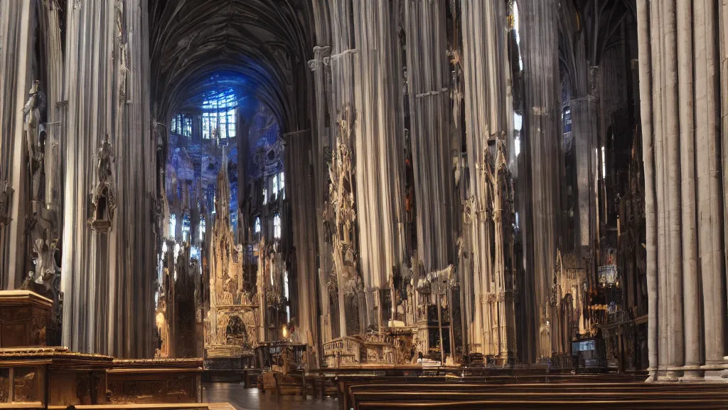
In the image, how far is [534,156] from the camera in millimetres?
24484

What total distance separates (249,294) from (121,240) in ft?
79.3

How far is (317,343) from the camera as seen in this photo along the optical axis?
39188 mm

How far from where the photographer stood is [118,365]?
11.7 metres

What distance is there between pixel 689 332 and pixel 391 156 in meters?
16.6

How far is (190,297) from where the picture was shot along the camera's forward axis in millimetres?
45156

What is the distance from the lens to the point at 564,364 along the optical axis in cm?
2189

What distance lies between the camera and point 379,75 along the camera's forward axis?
86.1 ft

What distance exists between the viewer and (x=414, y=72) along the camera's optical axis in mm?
27219

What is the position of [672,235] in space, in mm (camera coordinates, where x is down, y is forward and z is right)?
(326, 9641, 3323)

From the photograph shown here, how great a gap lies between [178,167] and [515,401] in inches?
2074

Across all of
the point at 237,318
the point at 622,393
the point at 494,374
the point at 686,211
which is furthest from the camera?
the point at 237,318

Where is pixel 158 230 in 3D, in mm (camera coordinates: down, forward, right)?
(1227, 42281, -9733)

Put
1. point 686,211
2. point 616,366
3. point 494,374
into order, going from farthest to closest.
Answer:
point 616,366
point 494,374
point 686,211

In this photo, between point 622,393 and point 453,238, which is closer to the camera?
point 622,393

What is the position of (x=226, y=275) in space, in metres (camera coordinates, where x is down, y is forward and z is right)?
(3.45, 44.03, -6.77)

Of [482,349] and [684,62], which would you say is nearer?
[684,62]

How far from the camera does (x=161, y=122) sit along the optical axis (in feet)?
158

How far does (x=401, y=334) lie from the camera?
65.6 ft

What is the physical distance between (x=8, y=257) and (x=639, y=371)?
9.75 metres

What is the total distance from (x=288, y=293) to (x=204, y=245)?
5775 mm

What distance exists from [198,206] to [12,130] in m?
44.4

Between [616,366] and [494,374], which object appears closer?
[494,374]
